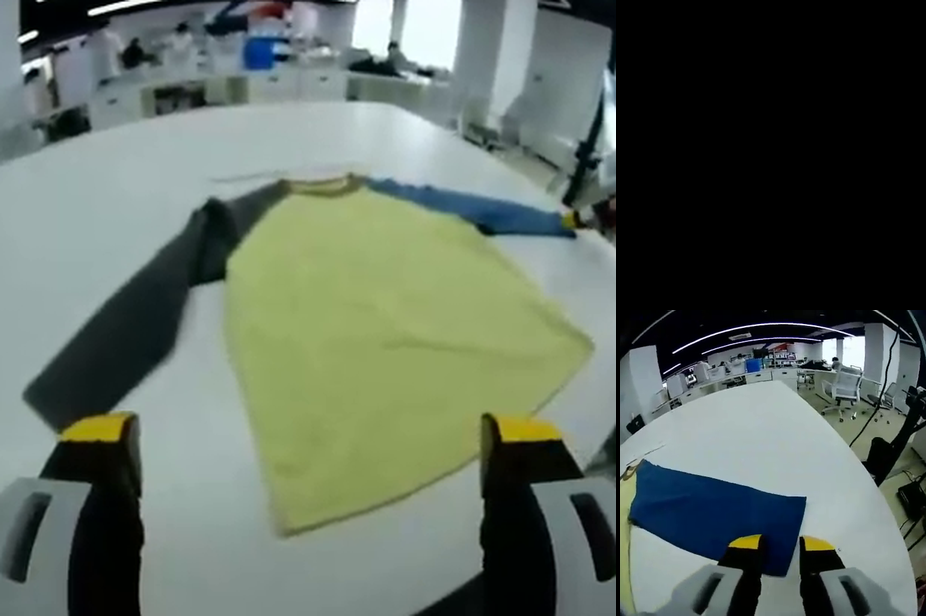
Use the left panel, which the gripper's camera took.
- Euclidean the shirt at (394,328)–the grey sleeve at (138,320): 9.3 inches
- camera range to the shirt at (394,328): 11.1 inches
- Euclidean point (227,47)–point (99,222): 85.4 inches
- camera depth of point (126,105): 62.9 inches
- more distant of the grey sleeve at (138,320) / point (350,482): the grey sleeve at (138,320)
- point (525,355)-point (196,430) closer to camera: point (196,430)
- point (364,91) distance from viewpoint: 101.9 inches
